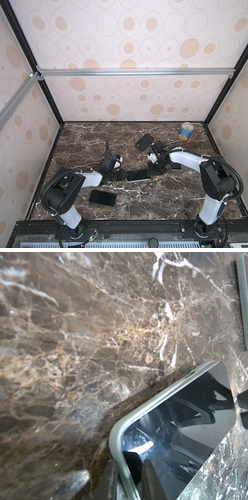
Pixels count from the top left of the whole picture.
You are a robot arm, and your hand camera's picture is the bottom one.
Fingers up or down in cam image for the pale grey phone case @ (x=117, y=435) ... up
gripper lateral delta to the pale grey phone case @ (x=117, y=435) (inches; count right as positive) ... -0.2
